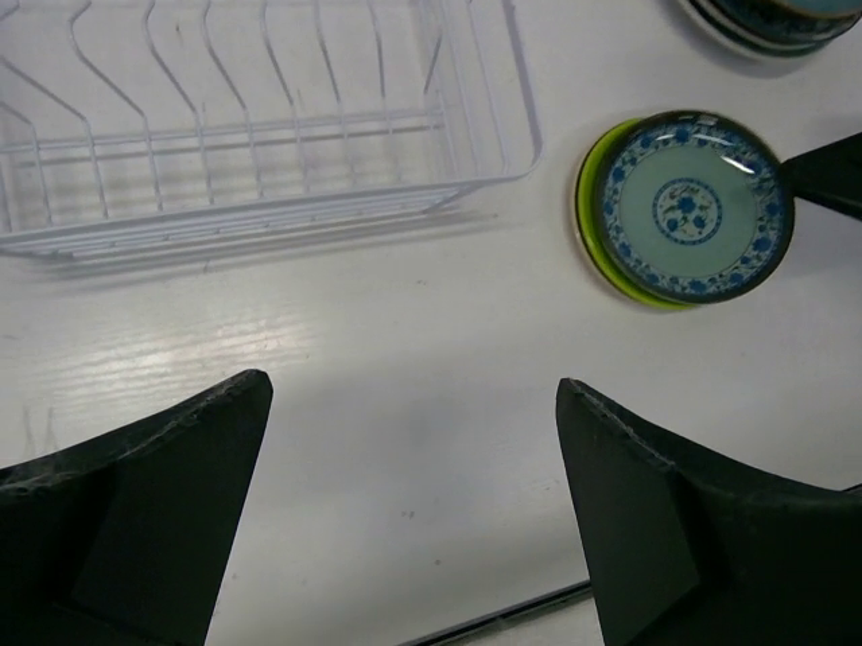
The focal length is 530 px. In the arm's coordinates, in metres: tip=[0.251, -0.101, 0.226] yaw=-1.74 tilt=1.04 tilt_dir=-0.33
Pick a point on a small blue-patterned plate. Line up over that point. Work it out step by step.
Small blue-patterned plate: at (695, 222)
Where the gripper would land: (337, 393)
Error right in the picture ≈ 0.265 m
Error up in the picture ≈ 0.135 m
Picture right, in the arm's axes = (cos(yaw), sin(yaw)) = (cos(-1.74), sin(-1.74)) = (-0.168, -0.986)
Picture up, in the arm's axes = (-sin(yaw), cos(yaw)) = (0.986, -0.168)
Move = error right · picture right + error up · picture up = 0.265 · (-0.168, -0.986) + 0.135 · (0.986, -0.168) = (0.089, -0.284) m
New position = tip + move = (0.251, -0.101) + (0.089, -0.284) = (0.340, -0.385) m
Length of the move = √(0.089² + (-0.284)²) = 0.298 m
Already lined up (within 0.02 m)? 0.298 ≥ 0.02, so no
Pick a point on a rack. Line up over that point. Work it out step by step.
Rack: at (166, 121)
Where the gripper would land: (337, 393)
Error right in the picture ≈ -0.117 m
Error up in the picture ≈ 0.173 m
Picture right, in the arm's axes = (cos(yaw), sin(yaw)) = (cos(-1.74), sin(-1.74)) = (-0.168, -0.986)
Picture up, in the arm's axes = (-sin(yaw), cos(yaw)) = (0.986, -0.168)
Move = error right · picture right + error up · picture up = -0.117 · (-0.168, -0.986) + 0.173 · (0.986, -0.168) = (0.190, 0.086) m
New position = tip + move = (0.251, -0.101) + (0.190, 0.086) = (0.441, -0.015) m
Length of the move = √(0.190² + 0.086²) = 0.209 m
Already lined up (within 0.02 m)? 0.209 ≥ 0.02, so no
